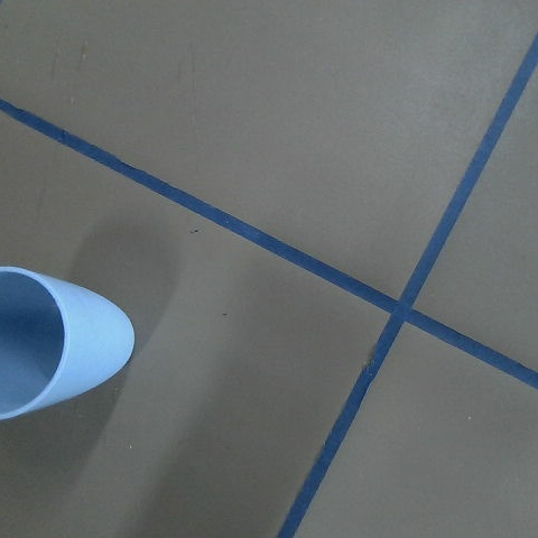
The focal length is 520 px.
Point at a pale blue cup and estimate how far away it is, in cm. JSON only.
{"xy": [50, 339], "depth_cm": 36.3}
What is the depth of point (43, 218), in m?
0.385
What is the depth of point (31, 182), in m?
0.389
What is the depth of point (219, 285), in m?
0.369
